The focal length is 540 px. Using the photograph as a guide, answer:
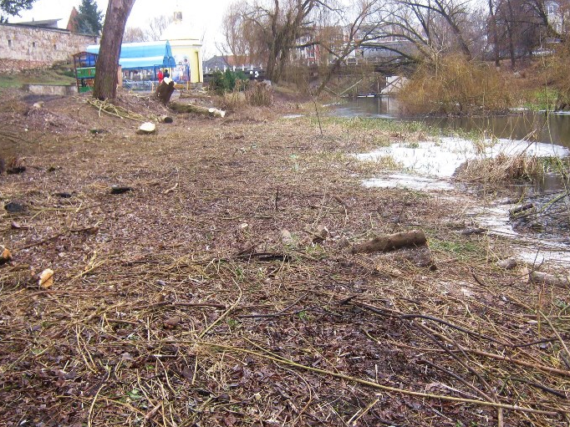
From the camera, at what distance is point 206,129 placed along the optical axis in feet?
50.1

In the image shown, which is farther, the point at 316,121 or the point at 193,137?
the point at 316,121

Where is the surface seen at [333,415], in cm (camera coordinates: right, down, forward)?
(20, 84, 223)

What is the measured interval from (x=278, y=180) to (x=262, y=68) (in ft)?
107

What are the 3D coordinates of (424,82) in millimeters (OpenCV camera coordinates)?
(5166, -4842, 19615)

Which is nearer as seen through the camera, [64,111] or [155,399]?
[155,399]

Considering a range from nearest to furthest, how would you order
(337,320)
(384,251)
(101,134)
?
1. (337,320)
2. (384,251)
3. (101,134)

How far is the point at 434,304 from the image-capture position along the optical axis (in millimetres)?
3180

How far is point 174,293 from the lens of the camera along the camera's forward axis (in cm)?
339

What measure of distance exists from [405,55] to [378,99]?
4.78m

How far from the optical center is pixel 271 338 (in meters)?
2.83

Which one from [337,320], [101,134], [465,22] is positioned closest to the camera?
[337,320]

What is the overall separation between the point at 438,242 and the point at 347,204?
5.05ft

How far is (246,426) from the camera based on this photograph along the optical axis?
217 cm

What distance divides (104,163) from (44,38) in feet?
101

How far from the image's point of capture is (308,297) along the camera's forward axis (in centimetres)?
327

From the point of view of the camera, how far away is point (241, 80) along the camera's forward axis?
2589 cm

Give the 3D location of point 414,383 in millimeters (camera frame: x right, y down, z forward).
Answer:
(587, 770, 2426)

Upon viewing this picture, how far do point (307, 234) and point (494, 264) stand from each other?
4.97 feet

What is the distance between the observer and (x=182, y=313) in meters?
3.10

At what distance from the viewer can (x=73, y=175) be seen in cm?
768

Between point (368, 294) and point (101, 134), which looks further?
point (101, 134)

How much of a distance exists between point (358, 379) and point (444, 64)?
18854mm
